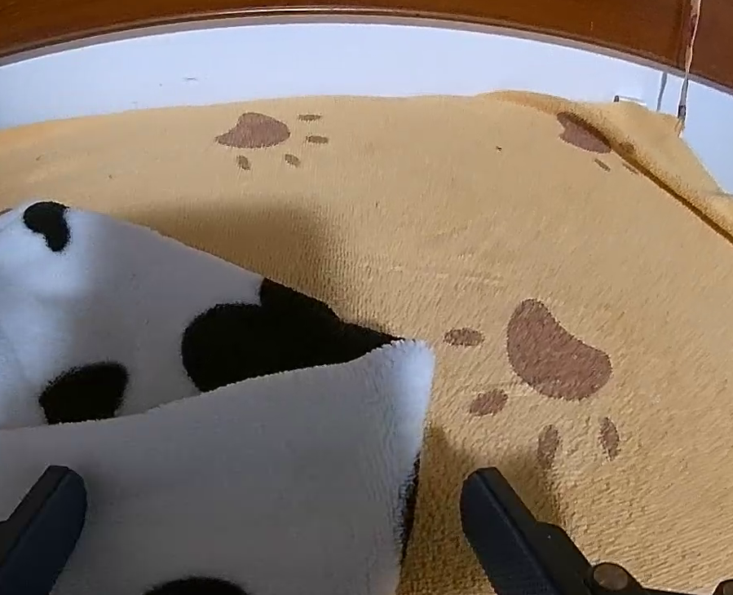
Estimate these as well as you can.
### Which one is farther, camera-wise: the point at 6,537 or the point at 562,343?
The point at 562,343.

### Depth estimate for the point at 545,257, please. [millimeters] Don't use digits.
Two hundred one millimetres.

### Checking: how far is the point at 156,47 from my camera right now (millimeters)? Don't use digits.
Two hundred fifty-two millimetres.

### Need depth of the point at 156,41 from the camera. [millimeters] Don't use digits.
Two hundred fifty millimetres.

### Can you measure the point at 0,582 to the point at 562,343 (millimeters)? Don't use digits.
One hundred seventy-five millimetres.

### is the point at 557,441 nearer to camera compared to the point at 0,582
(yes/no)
No.

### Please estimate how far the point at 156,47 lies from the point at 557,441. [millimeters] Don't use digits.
Two hundred eighty-five millimetres.

